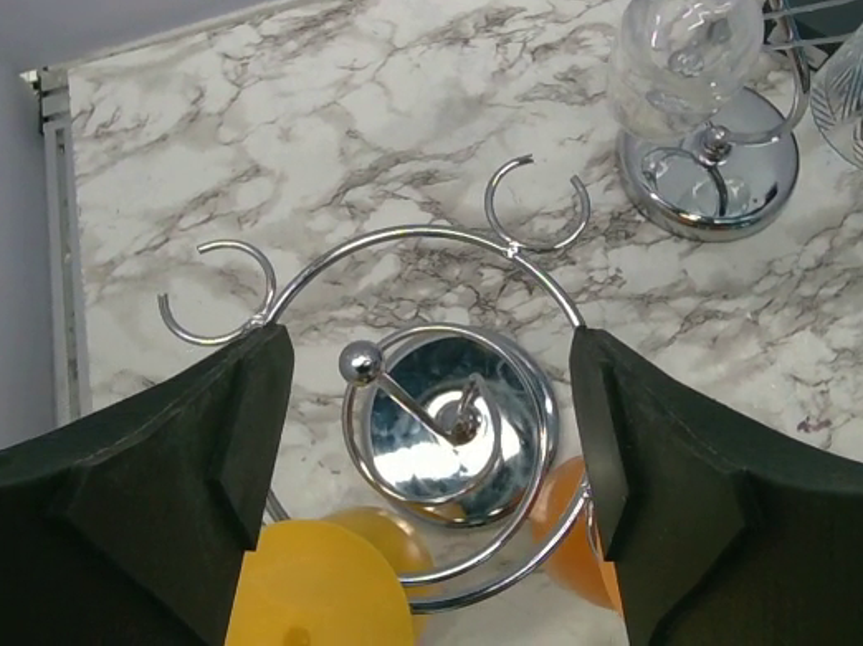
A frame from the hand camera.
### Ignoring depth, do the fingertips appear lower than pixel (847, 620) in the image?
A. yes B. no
B

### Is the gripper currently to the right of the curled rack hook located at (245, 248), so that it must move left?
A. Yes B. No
A

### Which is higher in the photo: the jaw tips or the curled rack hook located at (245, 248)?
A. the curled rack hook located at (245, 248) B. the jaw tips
A

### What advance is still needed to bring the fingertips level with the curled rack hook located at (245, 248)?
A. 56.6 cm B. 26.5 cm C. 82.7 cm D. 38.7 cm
B

